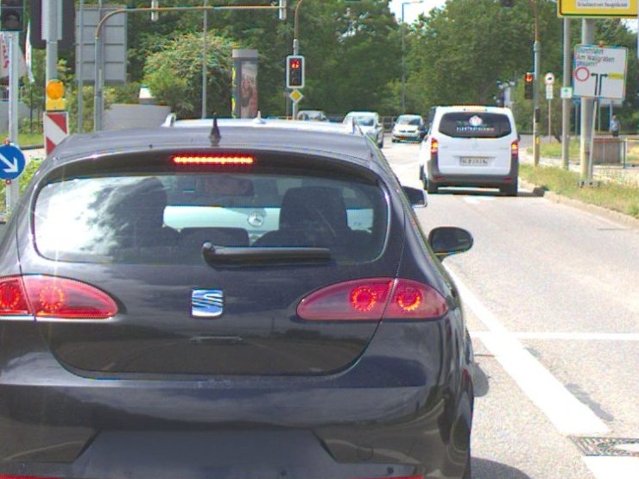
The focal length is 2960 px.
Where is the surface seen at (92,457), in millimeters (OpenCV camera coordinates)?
(-703, 674, 9202)

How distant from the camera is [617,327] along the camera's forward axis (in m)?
21.6

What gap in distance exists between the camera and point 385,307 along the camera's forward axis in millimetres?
9302

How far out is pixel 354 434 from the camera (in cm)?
910

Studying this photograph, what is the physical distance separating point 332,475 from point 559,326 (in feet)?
41.0

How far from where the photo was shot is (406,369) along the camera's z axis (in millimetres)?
9233

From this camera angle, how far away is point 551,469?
12810mm

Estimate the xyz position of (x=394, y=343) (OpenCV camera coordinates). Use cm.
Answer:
(23, 32, 921)

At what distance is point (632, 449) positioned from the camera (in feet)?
45.1

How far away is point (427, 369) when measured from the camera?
9.28 m

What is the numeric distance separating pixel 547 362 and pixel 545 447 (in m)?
4.84

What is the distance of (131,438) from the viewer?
29.3 feet

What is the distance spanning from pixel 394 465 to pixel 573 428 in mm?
5349

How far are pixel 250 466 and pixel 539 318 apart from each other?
13.5m

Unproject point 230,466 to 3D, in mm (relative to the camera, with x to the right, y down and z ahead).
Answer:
(-274, 692, 9096)

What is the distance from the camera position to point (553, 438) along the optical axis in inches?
555

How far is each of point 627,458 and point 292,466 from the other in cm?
440

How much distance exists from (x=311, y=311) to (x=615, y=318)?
13.7 meters
